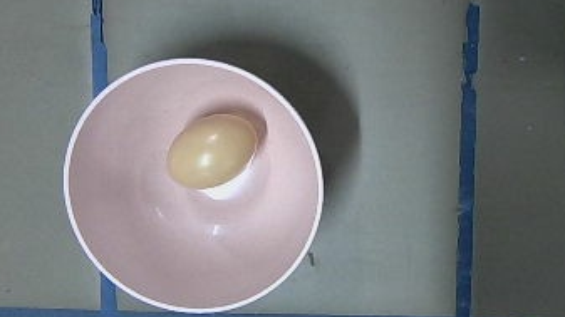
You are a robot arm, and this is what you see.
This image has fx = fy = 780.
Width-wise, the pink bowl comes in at 148 millimeters.
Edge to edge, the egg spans 52 millimeters.
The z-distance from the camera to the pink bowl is 492 millimeters.
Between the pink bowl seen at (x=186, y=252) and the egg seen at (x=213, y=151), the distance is 72 millimeters.
